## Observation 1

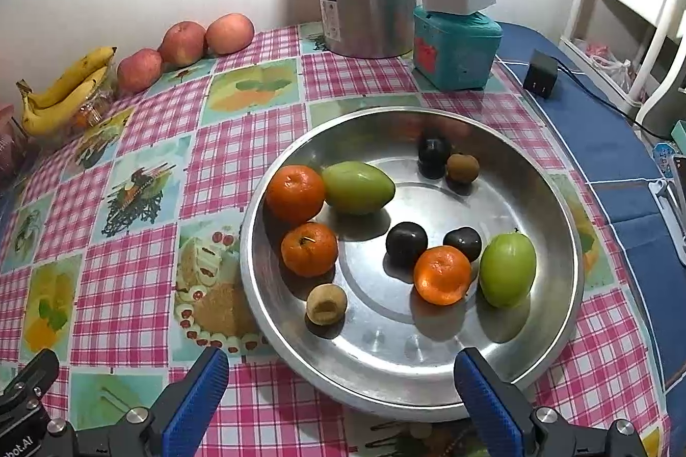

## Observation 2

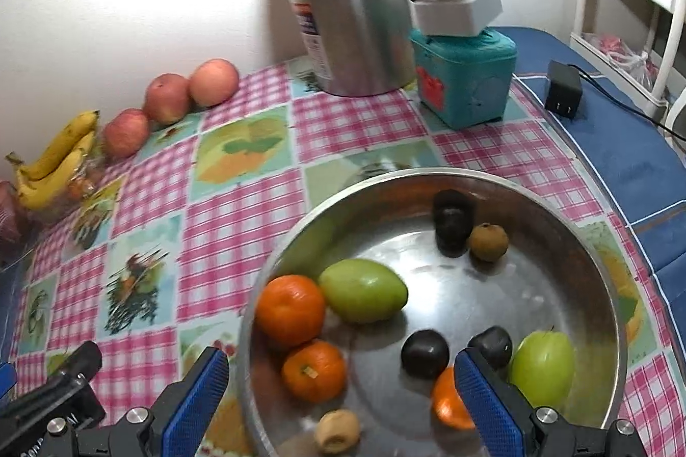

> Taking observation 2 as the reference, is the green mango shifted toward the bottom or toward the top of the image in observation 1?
toward the top
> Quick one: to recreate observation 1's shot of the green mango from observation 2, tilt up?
no
